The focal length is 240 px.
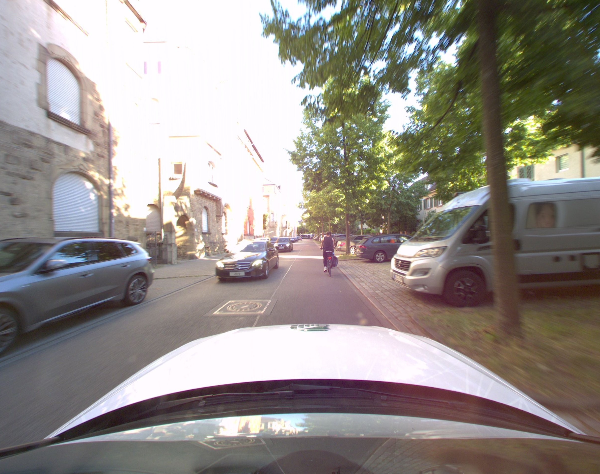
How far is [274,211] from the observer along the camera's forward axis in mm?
59173

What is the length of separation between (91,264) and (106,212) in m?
6.44

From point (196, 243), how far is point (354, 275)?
1281 centimetres

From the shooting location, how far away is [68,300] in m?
4.34

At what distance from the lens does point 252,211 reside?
33.9 meters

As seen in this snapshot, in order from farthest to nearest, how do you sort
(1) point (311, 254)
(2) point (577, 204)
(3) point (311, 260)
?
(1) point (311, 254)
(3) point (311, 260)
(2) point (577, 204)

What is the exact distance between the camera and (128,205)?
11.1m

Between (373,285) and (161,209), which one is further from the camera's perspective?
(161,209)

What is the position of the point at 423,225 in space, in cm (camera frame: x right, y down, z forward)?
(337, -32, 645)

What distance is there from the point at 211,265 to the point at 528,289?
13172 millimetres

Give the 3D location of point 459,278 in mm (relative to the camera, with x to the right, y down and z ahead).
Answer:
(3121, 805, 4598)

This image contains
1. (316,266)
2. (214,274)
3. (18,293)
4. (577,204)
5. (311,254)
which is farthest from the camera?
(311,254)

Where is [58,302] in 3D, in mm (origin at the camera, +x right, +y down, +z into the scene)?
(-3967, 1063, 4093)

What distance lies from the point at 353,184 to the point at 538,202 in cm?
1057

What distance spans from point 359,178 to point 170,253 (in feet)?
39.6

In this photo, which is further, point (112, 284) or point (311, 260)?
point (311, 260)

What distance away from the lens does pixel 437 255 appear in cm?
469

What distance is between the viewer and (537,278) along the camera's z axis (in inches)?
180

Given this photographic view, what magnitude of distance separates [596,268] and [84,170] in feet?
48.2

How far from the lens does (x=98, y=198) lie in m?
9.71

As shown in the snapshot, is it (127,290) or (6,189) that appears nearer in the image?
(127,290)

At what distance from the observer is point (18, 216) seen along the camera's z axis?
6.93 metres

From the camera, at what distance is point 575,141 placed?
3314 mm
